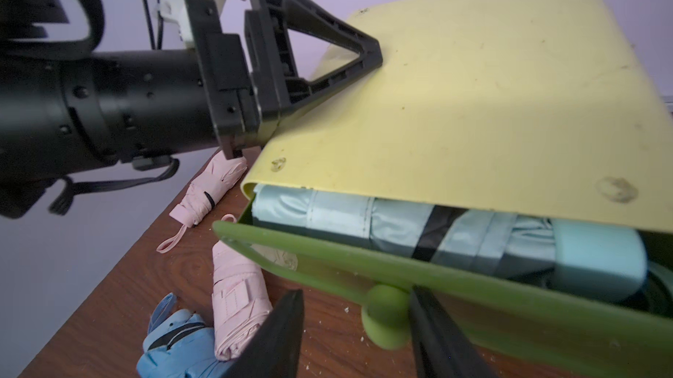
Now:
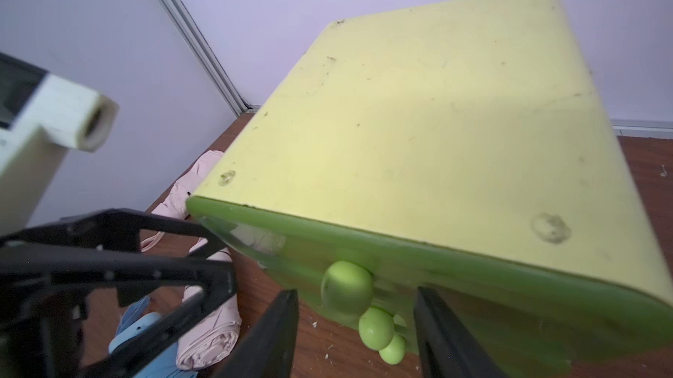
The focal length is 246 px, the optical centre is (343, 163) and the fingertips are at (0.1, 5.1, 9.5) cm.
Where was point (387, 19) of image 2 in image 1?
[412, 3]
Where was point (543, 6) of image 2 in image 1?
out of view
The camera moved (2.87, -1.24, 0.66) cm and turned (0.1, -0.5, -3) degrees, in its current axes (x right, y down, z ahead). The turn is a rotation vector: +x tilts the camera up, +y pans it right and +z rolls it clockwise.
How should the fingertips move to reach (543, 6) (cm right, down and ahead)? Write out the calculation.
In image 1: out of view, so can't triangulate
Depth by eye ≈ 14.7 cm
Right of the camera ≈ 12.0 cm
Down from the camera ≈ -8.8 cm
Offset = (right, down, depth) - fingertips = (12.0, -8.8, 14.7) - (0.1, 5.1, 9.5) = (11.9, -13.9, 5.2) cm
If I closed now, would that point be between the fingertips? no
